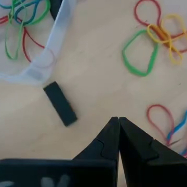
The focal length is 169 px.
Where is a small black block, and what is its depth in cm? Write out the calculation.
Pixel: (60, 104)
Opposite edges: (49, 84), (72, 123)
Size in the image = sqrt((72 - 49)^2 + (123 - 84)^2) = 45 px
True size ≈ 5.8 cm
Depth = focal length * true size / size in the image = 169 * 5.8 / 45 = 21.8 cm
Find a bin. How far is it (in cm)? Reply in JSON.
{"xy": [46, 57], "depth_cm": 23.2}
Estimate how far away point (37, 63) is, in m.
0.23
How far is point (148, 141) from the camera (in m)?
0.07
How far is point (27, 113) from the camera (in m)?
0.22
